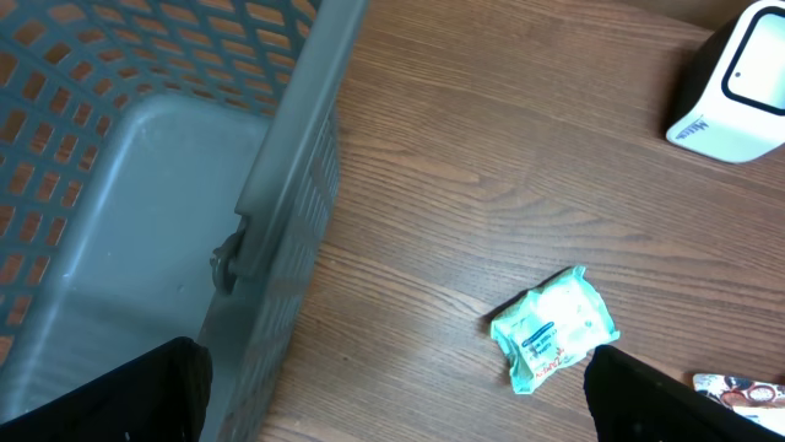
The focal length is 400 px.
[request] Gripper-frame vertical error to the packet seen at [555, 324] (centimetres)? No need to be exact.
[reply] It's 17 centimetres down in the gripper's frame.
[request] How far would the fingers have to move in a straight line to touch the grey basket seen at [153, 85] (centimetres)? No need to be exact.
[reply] 41 centimetres in a straight line.
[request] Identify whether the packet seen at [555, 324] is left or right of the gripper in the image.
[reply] For the packet seen at [555, 324], it's right.
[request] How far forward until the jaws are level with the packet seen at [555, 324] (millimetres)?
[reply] 218 millimetres ahead.
